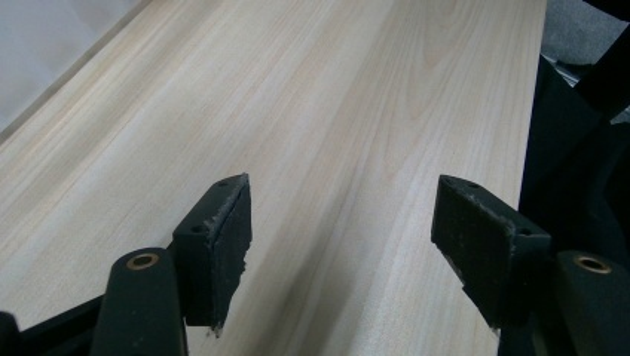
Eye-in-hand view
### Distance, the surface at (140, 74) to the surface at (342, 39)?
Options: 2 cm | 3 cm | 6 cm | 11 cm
11 cm

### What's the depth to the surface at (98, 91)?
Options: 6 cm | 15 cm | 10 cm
15 cm

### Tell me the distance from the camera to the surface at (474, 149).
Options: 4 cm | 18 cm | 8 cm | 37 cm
18 cm

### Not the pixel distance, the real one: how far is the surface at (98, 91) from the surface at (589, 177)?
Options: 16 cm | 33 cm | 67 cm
33 cm

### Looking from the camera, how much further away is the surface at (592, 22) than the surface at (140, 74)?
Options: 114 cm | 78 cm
114 cm

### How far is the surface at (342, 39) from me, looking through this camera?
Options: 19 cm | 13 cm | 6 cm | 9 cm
19 cm

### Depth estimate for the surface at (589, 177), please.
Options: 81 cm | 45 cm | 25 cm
25 cm

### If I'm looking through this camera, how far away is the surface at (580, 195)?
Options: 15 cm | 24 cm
24 cm

